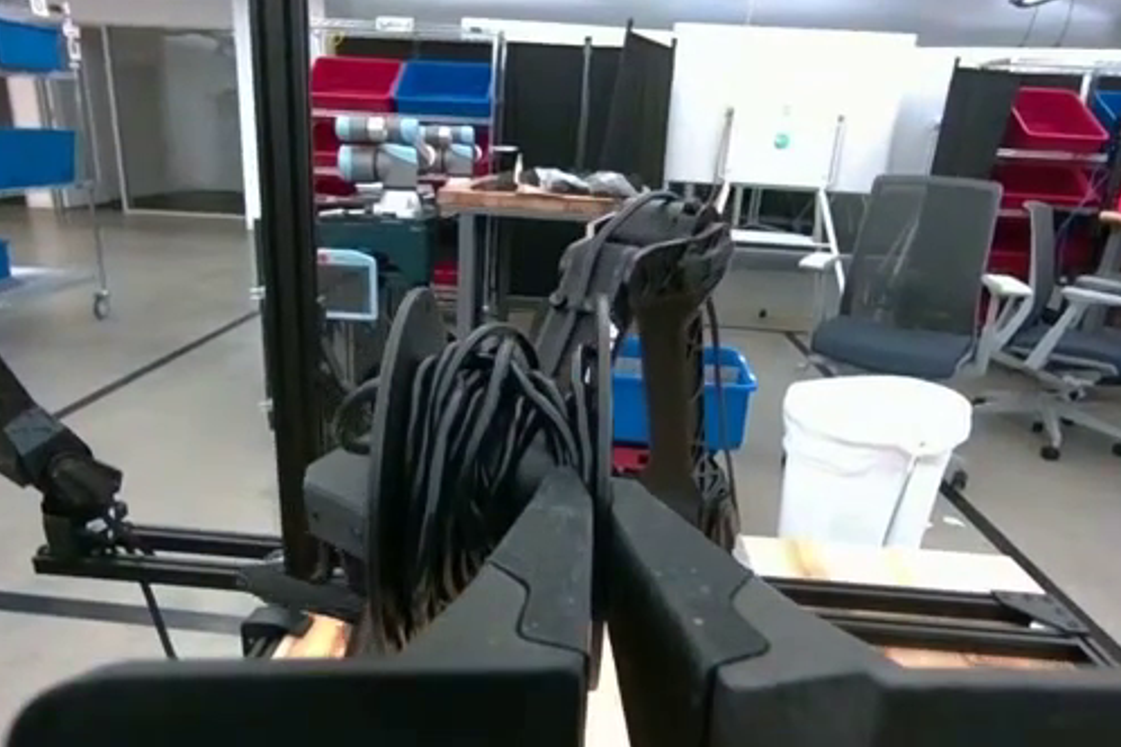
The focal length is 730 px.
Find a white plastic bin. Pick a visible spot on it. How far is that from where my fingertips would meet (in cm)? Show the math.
Where the fingertips would meet: pixel (598, 505), depth ≈ 10.9 cm
White plastic bin: pixel (876, 426), depth ≈ 167.4 cm
Forward = object depth - fingertip depth = 167.4 - 10.9 = 156.5 cm
Right of the fingertips ≈ 79.5 cm
Down from the fingertips ≈ 8.5 cm
Total distance = √(forward² + right² + down²) = √(156.5² + 79.5² + 8.5²) = 175.7 cm
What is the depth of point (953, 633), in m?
0.669
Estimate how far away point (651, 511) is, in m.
0.090
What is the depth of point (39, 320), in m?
4.078
